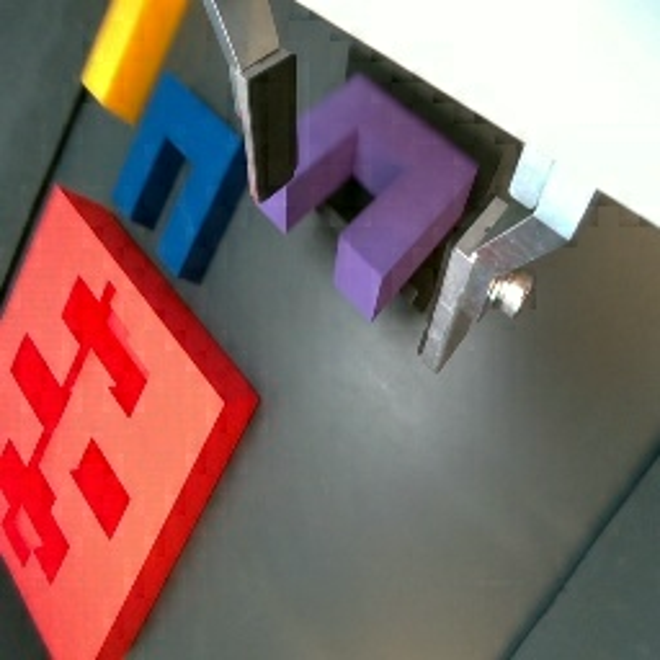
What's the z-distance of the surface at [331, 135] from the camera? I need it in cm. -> 25.1cm
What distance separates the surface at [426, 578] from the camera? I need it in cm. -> 28.0cm
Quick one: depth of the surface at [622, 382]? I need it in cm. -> 24.4cm
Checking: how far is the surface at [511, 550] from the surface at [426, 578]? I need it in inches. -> 2.3in
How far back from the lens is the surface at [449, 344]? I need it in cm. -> 12.6cm
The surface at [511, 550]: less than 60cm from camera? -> Yes
